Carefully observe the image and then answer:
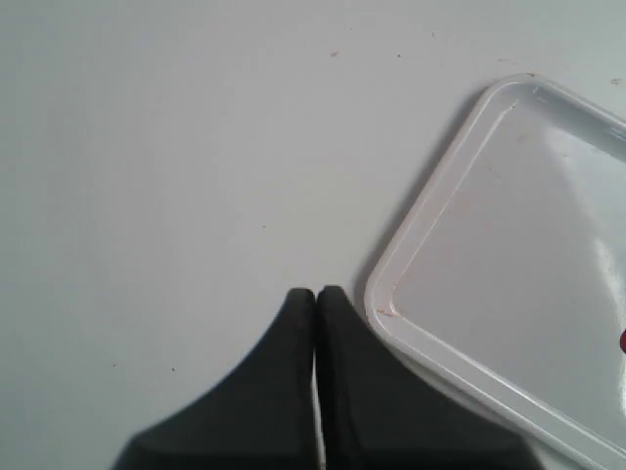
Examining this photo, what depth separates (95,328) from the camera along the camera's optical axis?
341mm

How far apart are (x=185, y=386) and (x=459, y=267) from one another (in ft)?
0.663

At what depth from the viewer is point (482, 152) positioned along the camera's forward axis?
12.69 inches

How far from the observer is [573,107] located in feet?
1.036

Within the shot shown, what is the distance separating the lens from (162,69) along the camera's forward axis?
13.62 inches

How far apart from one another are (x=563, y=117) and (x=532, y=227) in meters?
0.075

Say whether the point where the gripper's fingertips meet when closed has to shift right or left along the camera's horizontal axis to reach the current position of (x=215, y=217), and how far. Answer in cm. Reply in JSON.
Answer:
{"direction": "left", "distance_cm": 6.9}

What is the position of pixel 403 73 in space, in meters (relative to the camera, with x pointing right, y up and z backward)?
(0.063, 0.095, -0.329)

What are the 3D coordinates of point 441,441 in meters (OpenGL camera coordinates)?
(0.015, -0.026, -0.055)

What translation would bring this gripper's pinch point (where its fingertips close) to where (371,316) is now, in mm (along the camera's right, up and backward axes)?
(37, -36, -195)

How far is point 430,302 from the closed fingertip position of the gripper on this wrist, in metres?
0.215

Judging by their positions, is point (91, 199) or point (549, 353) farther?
point (91, 199)

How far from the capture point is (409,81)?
0.328 meters

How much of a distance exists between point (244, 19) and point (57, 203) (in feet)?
0.614

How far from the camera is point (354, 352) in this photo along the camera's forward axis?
84 millimetres

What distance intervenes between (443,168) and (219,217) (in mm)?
157

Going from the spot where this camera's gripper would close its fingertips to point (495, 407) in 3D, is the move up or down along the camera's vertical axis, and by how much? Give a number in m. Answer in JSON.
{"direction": "down", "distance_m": 0.091}

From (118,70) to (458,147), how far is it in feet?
0.803

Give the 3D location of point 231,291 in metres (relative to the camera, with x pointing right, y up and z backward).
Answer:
(-0.055, -0.054, -0.333)

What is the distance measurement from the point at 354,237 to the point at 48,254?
0.219m

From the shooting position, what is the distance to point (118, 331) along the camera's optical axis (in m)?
0.339

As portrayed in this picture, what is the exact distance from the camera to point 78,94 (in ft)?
1.152

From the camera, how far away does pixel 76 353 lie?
0.341 meters
